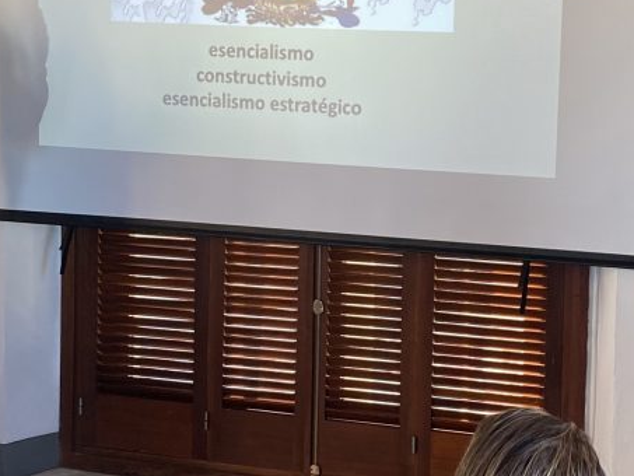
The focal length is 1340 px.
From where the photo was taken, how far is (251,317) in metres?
4.26

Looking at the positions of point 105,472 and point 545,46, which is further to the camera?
point 105,472

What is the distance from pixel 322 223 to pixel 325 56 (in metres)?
0.48

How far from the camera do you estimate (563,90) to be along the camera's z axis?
3552mm

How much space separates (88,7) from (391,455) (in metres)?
1.64

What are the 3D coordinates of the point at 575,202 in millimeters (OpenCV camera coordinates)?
(698, -96, 3595)

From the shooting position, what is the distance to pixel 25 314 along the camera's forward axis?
14.3 ft

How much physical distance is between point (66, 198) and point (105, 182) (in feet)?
0.48

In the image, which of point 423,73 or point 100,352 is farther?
point 100,352

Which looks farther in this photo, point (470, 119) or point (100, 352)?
point (100, 352)

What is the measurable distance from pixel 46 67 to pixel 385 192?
1115mm

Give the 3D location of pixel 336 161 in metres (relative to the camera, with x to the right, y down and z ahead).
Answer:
(0.06, -0.22, 3.82)

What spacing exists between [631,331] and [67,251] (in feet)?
5.99

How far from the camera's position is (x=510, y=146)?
363cm

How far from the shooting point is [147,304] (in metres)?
4.38

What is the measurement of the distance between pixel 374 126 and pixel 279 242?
48cm

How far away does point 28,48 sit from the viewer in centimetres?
407

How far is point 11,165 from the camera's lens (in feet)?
13.7

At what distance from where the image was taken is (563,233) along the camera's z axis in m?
3.62

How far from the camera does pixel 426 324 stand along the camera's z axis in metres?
4.06

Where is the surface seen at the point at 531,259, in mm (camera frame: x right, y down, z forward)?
(587, 59, 3661)
